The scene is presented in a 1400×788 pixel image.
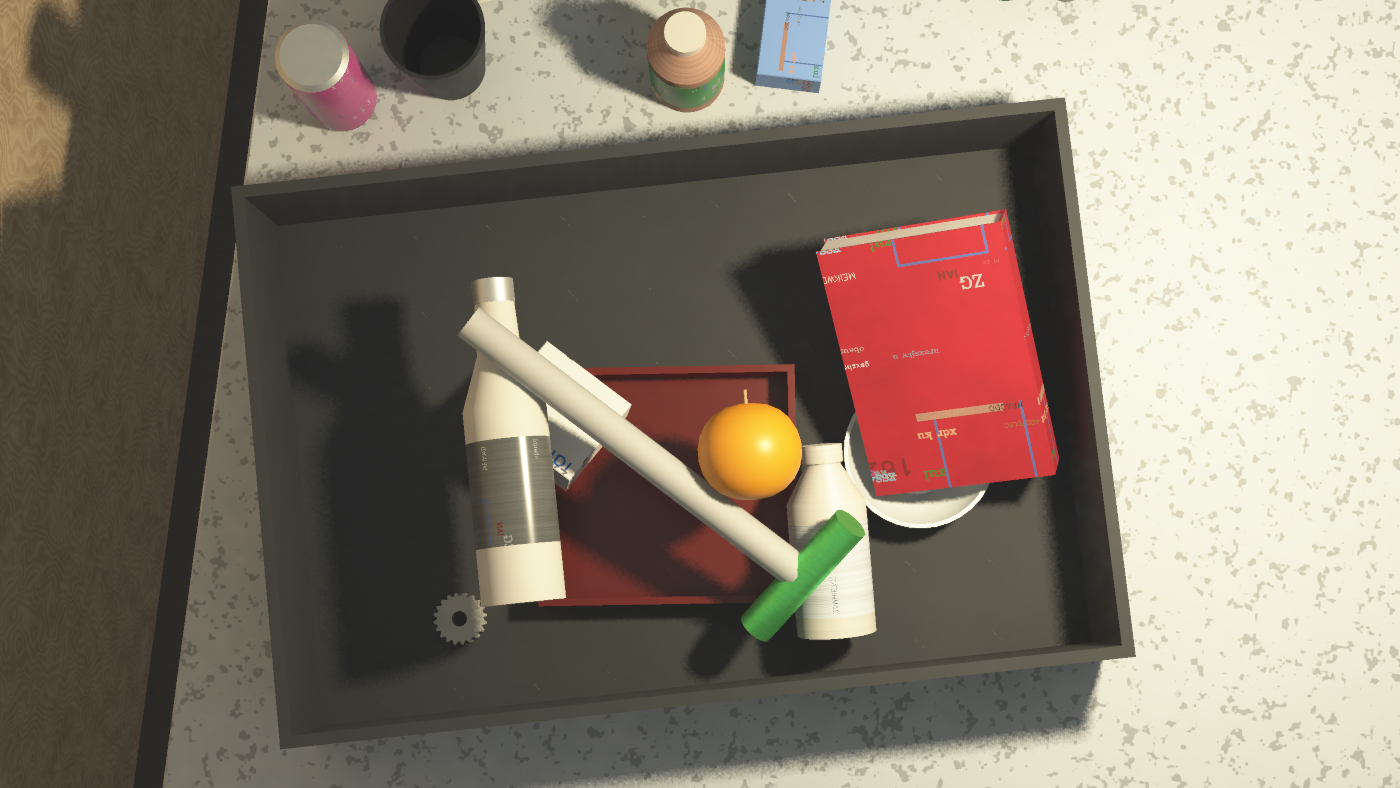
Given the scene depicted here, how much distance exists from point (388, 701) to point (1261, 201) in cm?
76.8

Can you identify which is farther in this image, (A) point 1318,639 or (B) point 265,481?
(A) point 1318,639

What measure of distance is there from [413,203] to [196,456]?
2.629 feet

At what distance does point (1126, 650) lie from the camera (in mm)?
1472

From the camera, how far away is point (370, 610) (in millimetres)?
1595

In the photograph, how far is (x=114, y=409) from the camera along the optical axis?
2.04 m

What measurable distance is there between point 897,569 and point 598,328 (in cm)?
29.2

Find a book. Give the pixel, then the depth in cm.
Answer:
(939,354), 151.0 cm

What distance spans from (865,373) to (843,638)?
0.21 meters

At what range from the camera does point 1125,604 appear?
1.48m

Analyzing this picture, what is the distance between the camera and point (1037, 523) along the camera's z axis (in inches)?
62.90

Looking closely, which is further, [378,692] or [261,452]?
[378,692]

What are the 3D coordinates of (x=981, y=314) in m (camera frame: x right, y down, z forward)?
(0.199, -0.056, 1.489)

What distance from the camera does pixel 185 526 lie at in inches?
89.96

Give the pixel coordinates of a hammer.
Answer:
(677, 480)

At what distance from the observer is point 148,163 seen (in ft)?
6.76

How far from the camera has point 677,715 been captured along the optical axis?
1589 millimetres

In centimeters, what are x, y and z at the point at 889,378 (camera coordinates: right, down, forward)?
(13.7, -1.1, 152.8)
